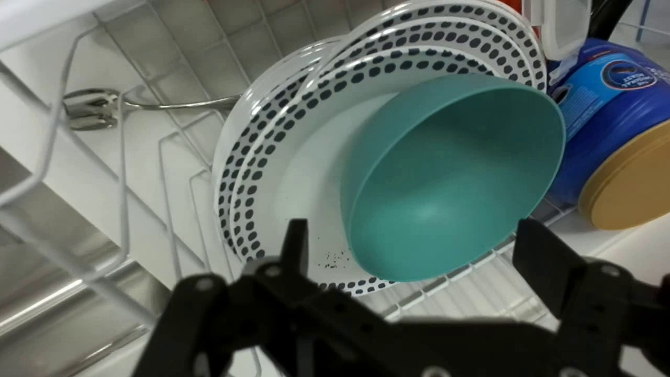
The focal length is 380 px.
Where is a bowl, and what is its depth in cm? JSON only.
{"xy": [455, 173], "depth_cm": 33.2}
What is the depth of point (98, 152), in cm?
31.2
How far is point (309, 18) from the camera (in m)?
0.320
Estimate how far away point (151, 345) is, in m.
0.085
